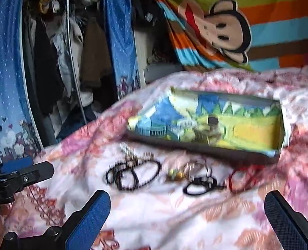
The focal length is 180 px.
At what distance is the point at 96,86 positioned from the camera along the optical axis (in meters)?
1.181

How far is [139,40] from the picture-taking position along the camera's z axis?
1.565 meters

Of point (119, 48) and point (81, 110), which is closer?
point (81, 110)

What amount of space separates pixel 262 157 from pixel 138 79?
148.7 cm

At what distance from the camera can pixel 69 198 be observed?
285 mm

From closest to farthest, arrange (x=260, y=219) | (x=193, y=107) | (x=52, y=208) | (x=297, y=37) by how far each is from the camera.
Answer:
(x=260, y=219)
(x=52, y=208)
(x=193, y=107)
(x=297, y=37)

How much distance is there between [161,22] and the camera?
4.751 feet

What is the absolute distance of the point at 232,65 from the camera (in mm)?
1437

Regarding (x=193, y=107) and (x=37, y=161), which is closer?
(x=37, y=161)

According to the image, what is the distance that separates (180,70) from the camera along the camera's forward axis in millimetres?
1438

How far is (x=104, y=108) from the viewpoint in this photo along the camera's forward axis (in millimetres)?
1522

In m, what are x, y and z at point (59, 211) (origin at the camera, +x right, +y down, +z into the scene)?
(-0.167, 0.140, 0.258)

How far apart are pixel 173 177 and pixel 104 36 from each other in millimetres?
1220

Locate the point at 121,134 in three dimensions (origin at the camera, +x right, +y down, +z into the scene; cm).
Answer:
(-9.1, 2.6, 51.1)

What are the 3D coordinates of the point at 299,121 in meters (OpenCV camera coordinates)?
(0.417, -0.020, 0.405)

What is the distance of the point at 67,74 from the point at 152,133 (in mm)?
1014

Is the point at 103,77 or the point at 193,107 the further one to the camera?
the point at 103,77

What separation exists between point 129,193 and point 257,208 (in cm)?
17.1

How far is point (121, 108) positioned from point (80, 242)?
61.2 centimetres

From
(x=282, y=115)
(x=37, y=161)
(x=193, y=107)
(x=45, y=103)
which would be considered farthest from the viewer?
(x=45, y=103)

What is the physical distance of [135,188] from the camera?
0.985 feet

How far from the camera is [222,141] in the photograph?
1.216ft

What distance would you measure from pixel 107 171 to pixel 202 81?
53.8cm
